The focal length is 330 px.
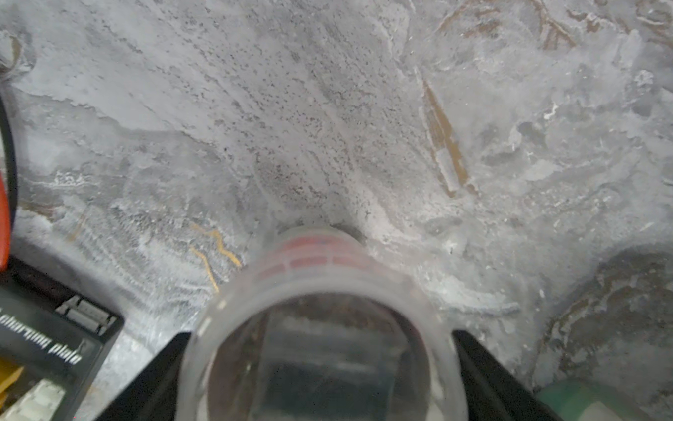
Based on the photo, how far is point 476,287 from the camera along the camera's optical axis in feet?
0.549

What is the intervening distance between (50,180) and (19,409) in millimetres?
85

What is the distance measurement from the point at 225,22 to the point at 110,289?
0.393ft

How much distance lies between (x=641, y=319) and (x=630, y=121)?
3.64 inches

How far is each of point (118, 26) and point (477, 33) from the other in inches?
6.15

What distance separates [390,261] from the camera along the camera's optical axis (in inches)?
6.28

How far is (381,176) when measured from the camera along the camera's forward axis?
0.152 meters

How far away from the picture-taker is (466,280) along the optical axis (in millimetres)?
166

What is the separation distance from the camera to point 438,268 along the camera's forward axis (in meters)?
0.163

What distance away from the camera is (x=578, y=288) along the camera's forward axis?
0.570 ft

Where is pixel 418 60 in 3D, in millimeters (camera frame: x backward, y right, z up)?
(-144, 37, 63)

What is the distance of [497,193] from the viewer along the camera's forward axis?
0.524 ft

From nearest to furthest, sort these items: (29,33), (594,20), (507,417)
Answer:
(507,417)
(29,33)
(594,20)

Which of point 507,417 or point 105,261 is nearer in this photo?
point 507,417

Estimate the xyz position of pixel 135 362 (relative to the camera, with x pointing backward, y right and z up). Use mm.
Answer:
(-155, -90, -62)

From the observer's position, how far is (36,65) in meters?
0.127

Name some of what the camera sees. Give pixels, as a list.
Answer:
- clear seed container (321,365)

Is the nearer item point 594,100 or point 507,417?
point 507,417
